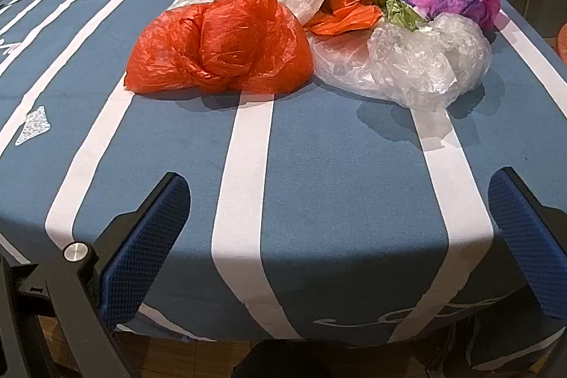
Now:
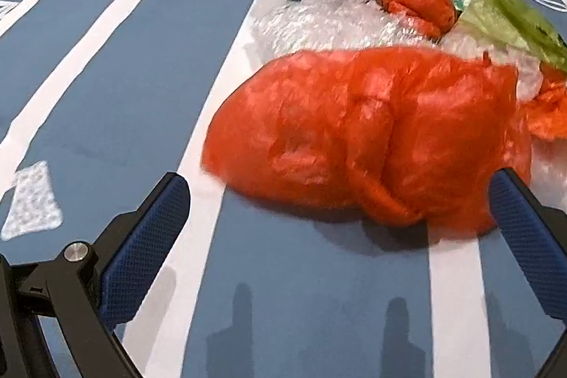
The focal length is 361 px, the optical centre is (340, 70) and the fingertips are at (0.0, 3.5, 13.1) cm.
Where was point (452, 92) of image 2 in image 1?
[224, 6]
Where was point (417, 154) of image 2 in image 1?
[206, 41]
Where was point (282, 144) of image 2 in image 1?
[153, 58]
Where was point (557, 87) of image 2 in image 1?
[351, 4]
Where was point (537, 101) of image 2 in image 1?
[331, 16]
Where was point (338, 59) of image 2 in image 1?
[180, 10]
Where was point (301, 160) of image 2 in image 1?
[162, 63]
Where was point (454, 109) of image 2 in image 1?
[222, 13]
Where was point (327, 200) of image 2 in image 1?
[179, 83]
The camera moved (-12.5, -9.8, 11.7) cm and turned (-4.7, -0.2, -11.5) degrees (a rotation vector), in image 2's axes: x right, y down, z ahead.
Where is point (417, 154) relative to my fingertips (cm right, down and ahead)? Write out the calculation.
Same point in image 1: (206, 41)
Lens distortion: too large to triangulate
Depth: about 14.3 cm
Right of the camera = (x - centre x) * depth / focal length = (417 - 340) * 14.3 / 361 = 3.1 cm
Down from the camera = (y - centre y) * depth / focal length = (154 - 70) * 14.3 / 361 = 3.3 cm
Offset = (right, down, depth) - fingertips = (3.1, 3.3, 14.3) - (0.0, 3.5, 13.1) = (3.1, -0.2, 1.2) cm
Between the fingers? maybe
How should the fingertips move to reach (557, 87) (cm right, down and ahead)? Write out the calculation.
Same point in image 1: (351, 4)
Lens distortion: too large to triangulate
Depth: about 21.8 cm
Right of the camera: about 15.0 cm
Down from the camera: about 1.2 cm
Offset = (right, down, depth) - fingertips = (15.0, 1.2, 21.8) - (0.0, 3.5, 13.1) = (15.0, -2.3, 8.7) cm
Between the fingers? no
